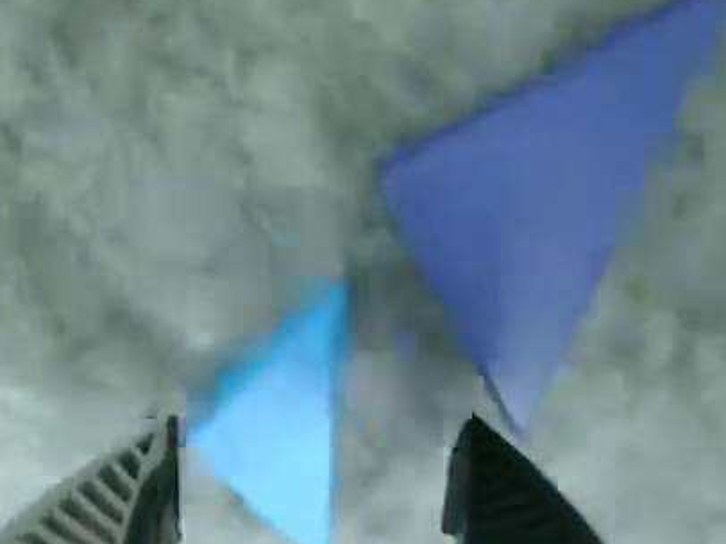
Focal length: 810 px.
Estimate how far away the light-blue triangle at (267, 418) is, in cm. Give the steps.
Actual size ~ 2.3 cm
Endpoints: (188, 412), (333, 423)
Size in the image = sqrt((333 - 188)**2 + (423 - 412)**2) = 145 px
Distance = focal length * actual size / size in the image = 810 * 2.3 / 145 = 12.8 cm
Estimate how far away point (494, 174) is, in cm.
11.2
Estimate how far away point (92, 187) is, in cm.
11.1
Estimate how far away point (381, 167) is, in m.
0.112
